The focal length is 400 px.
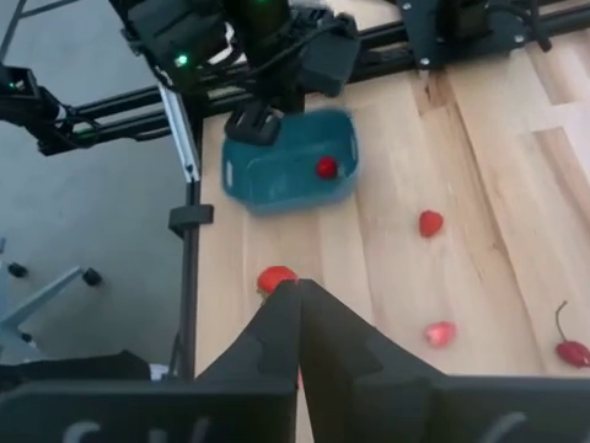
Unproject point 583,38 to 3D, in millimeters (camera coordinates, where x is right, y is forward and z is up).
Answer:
(342, 502, 217)

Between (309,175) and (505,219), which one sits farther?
(309,175)

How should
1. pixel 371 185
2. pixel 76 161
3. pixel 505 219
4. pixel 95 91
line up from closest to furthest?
pixel 505 219
pixel 371 185
pixel 76 161
pixel 95 91

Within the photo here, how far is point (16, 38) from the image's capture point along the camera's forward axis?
241.0cm

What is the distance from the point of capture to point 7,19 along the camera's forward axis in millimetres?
2547

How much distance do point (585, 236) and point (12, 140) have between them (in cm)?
240.0

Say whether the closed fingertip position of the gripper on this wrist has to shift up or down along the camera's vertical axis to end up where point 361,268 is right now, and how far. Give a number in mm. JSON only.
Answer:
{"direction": "down", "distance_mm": 31}

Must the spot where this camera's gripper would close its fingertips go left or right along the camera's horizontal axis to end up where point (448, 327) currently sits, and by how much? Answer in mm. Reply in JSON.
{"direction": "right", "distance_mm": 139}

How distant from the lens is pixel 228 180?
0.465 meters

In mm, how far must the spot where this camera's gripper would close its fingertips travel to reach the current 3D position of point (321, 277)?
334

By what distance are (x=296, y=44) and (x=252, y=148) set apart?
0.552 feet

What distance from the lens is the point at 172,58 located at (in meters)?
0.321

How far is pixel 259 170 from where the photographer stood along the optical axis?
51.5cm

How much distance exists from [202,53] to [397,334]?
31.6 cm

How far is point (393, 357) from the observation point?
0.215 feet

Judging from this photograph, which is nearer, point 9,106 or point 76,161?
point 9,106

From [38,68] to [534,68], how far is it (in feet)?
8.431

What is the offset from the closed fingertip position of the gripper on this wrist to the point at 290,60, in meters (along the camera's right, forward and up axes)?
(-0.006, 0.269, 0.171)

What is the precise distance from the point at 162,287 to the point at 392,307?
1.168 meters

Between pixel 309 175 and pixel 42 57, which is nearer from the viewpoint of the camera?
pixel 309 175

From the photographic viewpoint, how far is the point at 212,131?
1.863 feet

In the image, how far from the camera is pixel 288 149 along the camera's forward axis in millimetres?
517

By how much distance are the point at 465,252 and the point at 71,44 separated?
2.563 meters

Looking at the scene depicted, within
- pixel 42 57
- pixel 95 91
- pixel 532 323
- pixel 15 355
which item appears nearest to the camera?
pixel 532 323

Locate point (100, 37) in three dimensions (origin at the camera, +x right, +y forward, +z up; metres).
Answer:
(-1.117, 2.195, 1.054)

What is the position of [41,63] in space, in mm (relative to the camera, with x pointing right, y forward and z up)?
(-1491, 2218, 930)

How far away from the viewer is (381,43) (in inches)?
21.78
